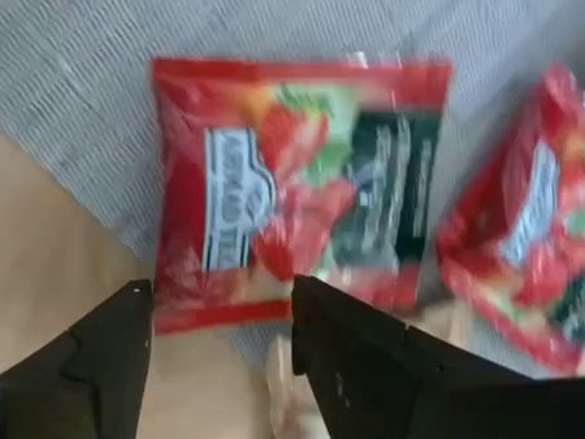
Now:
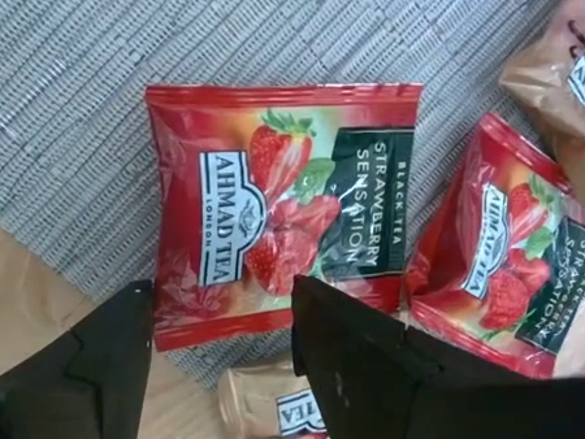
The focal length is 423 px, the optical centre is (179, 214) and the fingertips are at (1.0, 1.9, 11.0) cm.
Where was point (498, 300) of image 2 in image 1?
[536, 275]
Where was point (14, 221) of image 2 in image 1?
[74, 178]
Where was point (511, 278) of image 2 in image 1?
[552, 254]
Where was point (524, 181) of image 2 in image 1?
[581, 148]
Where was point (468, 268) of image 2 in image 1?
[509, 234]
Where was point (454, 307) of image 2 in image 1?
[490, 274]
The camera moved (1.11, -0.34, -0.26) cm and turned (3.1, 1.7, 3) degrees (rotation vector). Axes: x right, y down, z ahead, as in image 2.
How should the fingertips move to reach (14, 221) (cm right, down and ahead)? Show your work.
In image 1: (74, 178)
Lens distortion: small
Without the rotation = (74, 178) rotated by (-3.1, -1.7, -3) degrees = (60, 207)
Shift in x = 60 − 14 = 46 px
Pixels from centre = 60 − 179 = -119 px
Depth = (focal length × move right − pixels from centre × move ahead) / shift = (423 × 1.11 − (-119) × (-0.26)) / 46 = (469.53 − 30.94) / 46 = 438.59 / 46 = 9.5 cm
Right of the camera = (x − centre x) × depth / focal length = (14 − 179) × 9.5 / 423 = -3.7 cm
Down from the camera = (y − centre y) × depth / focal length = (221 − 214) × 9.5 / 423 = 0.2 cm
From the fingertips = (right, down, depth) − fingertips = (-3.7, 0.2, 9.5) − (1.0, 1.9, 11.0) = (-4.7, -1.7, -1.5) cm
If I closed now, would that point be between the fingertips? no
